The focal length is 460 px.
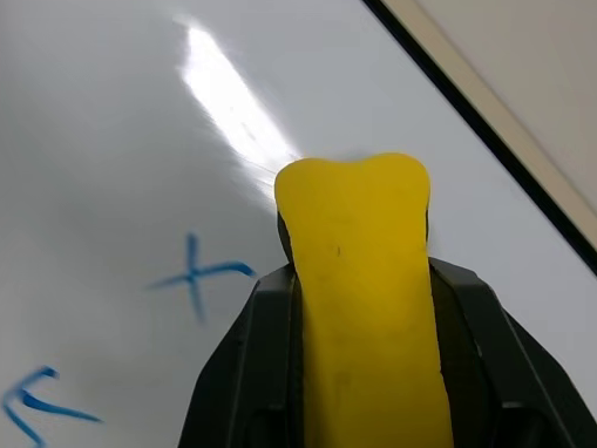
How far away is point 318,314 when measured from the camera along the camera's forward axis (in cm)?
8.4

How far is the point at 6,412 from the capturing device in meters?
0.11

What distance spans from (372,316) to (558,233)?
2.56 inches

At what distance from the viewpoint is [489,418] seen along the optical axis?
0.06m

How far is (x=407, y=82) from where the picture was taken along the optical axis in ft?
0.41

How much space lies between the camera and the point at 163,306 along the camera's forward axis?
113 millimetres

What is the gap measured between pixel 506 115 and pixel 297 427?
10.0cm

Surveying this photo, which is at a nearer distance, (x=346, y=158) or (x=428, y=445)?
(x=428, y=445)

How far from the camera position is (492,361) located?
0.212ft

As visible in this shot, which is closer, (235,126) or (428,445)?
(428,445)

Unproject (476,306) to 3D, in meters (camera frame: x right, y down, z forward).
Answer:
(0.029, 0.013, 0.074)

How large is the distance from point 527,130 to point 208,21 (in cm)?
9.2

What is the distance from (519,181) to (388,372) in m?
0.07

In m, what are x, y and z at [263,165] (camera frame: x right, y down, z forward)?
(-0.009, -0.015, 0.123)

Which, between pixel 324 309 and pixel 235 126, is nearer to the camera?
pixel 324 309

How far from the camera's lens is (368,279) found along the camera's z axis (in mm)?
87

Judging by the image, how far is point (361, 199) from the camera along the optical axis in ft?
0.31

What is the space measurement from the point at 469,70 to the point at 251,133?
6.2cm

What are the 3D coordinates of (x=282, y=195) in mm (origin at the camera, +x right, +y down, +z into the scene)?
(-3, -6, 98)

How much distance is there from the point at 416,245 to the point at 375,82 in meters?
0.05

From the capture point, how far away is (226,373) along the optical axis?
6.8 centimetres
